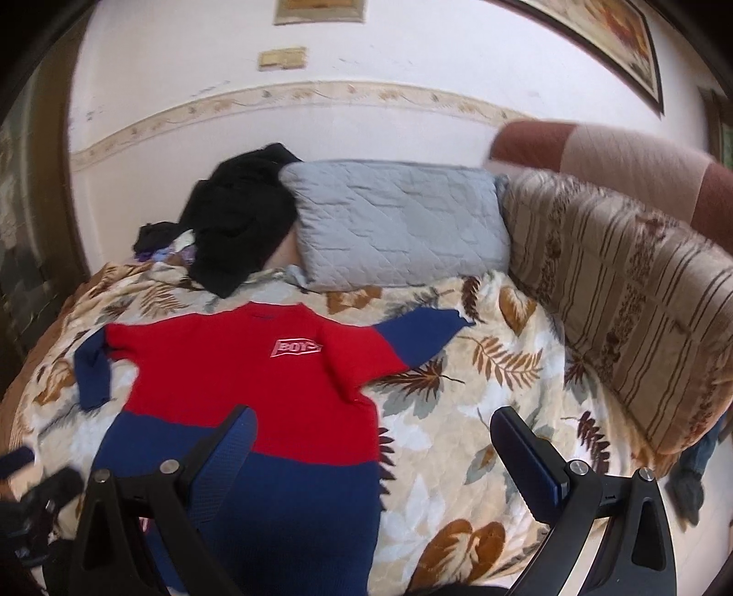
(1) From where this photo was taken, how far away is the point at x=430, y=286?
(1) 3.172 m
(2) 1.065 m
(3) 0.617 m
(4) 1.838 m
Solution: 3
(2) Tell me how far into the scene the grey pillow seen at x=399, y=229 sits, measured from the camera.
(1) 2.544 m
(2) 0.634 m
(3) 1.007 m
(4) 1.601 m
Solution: 2
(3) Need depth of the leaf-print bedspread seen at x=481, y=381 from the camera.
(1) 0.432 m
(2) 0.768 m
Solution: 1
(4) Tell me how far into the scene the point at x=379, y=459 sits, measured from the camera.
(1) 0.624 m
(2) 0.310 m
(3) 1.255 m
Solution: 2
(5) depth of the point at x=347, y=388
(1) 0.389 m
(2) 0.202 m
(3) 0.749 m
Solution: 1
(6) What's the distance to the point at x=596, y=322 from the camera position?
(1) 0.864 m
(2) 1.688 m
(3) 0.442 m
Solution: 3
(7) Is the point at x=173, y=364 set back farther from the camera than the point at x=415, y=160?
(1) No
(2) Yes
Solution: 1
